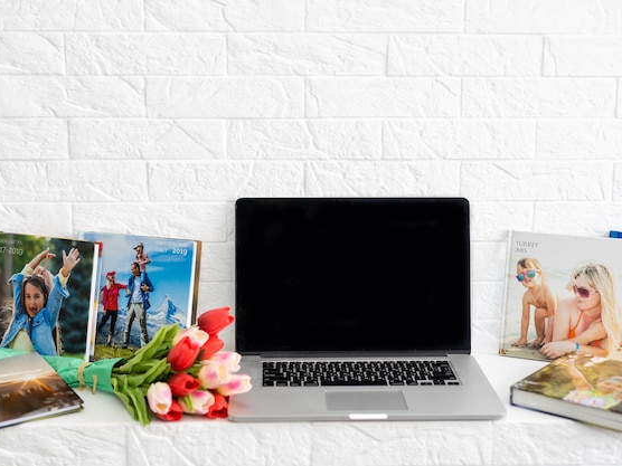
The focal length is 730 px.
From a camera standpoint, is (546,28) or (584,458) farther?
(546,28)

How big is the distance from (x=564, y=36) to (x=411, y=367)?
0.69m

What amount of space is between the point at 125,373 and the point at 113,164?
1.38ft

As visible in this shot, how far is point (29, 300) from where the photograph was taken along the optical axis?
1.41 m

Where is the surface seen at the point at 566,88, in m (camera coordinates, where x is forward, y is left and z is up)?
(1.40, -0.49, 0.28)

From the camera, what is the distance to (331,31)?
4.53ft

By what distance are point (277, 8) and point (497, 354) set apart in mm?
797

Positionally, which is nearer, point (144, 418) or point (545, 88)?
point (144, 418)

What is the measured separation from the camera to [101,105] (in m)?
1.39

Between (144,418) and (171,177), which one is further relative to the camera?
(171,177)

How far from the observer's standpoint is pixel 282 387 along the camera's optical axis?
1235 mm

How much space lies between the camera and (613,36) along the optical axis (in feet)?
4.55

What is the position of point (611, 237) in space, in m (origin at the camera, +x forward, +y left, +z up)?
(1.44, -0.59, -0.01)

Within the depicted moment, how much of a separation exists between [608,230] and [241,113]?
30.0 inches

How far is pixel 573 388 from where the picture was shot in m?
1.16

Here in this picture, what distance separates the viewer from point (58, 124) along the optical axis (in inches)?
55.1

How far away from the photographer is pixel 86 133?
140 centimetres

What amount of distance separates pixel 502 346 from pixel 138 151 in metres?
0.81

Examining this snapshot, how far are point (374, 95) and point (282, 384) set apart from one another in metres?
0.57

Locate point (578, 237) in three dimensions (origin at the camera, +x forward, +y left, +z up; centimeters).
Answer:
(140, -51, -1)

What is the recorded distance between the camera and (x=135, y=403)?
1.14m
